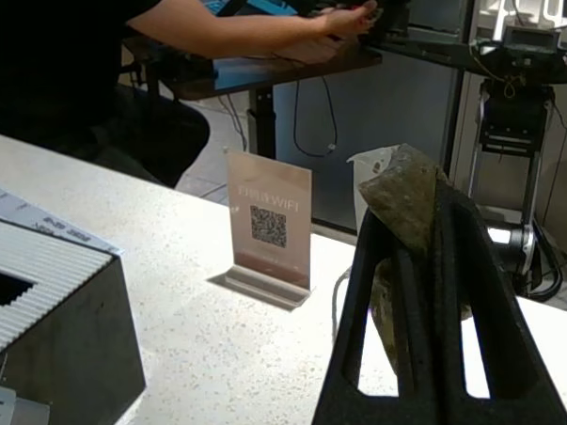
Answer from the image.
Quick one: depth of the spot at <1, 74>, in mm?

Maybe 1291mm.

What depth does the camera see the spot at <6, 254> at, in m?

That's 0.503m.

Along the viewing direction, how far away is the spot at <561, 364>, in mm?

Approximately 561mm.

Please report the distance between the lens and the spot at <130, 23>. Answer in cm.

Estimated at 124.3cm.

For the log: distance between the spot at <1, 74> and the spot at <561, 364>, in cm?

It's about 117.4cm.

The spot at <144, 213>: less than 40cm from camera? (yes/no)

No

